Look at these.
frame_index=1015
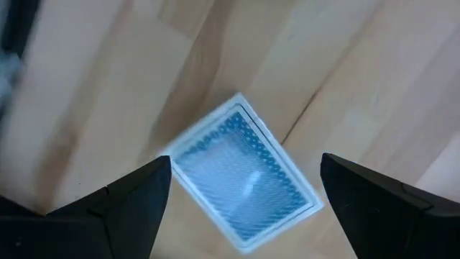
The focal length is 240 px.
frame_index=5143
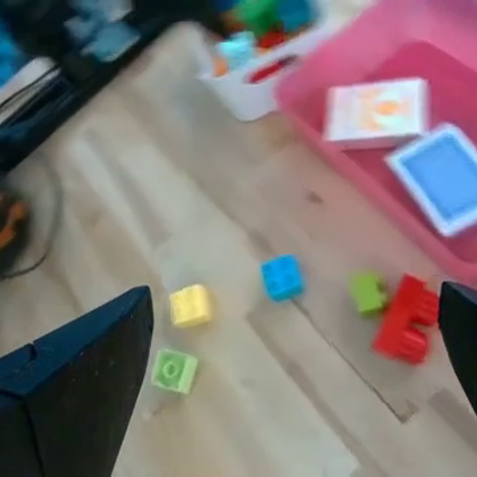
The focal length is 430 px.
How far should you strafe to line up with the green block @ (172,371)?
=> 0.094m to the left
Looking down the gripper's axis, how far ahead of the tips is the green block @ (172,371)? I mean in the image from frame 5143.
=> 0.224m
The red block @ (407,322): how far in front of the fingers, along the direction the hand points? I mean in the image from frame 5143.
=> 0.185m
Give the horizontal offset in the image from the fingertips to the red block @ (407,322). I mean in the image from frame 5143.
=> 0.095m to the right
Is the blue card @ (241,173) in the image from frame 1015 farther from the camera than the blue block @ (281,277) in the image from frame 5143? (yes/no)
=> no
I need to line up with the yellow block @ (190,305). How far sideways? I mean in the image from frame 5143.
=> 0.082m to the left
